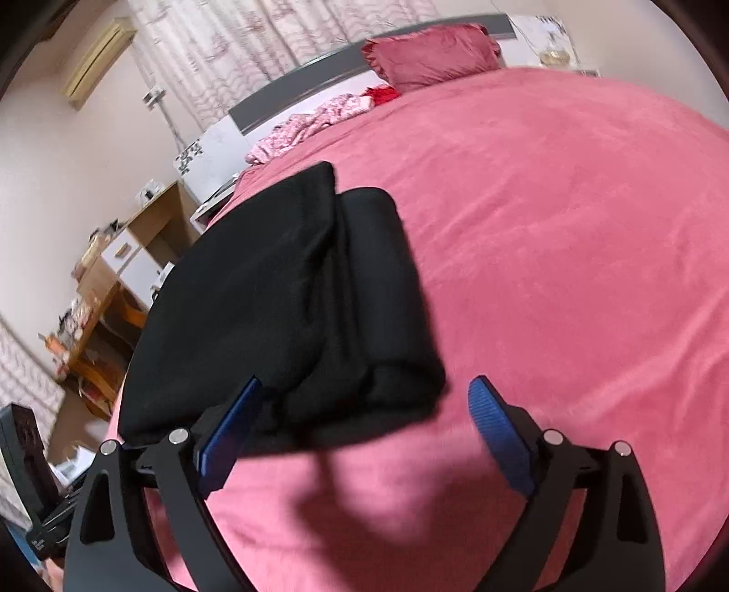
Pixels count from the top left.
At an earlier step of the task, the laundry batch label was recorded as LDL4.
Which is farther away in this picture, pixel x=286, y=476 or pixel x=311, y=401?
pixel x=286, y=476

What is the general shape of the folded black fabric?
The folded black fabric is roughly rectangular.

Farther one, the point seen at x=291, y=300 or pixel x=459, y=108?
pixel x=459, y=108

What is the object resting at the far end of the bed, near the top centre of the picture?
It is a pillow with a ruffled edge.

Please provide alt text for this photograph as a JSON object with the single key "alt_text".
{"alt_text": "A gripper with two open fingers facing folded black cloth on a bed in a bedroom."}

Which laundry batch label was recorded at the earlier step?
The label was LDL4.

